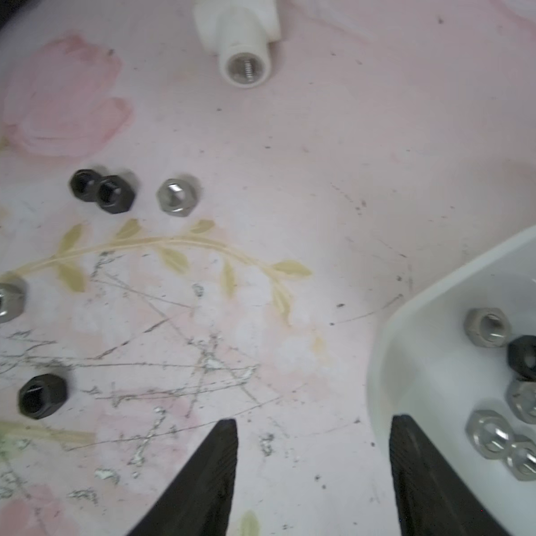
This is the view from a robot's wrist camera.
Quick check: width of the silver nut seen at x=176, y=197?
Width-wise, the silver nut seen at x=176, y=197 comes in at 1.2 inches.
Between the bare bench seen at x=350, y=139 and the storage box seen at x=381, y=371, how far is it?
The Euclidean distance from the storage box to the bare bench measures 6.6 inches.
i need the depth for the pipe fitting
The picture puts the pipe fitting at a depth of 9.0 inches.
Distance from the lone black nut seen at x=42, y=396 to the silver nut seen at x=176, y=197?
The distance from the silver nut seen at x=176, y=197 to the lone black nut seen at x=42, y=396 is 6.2 inches.
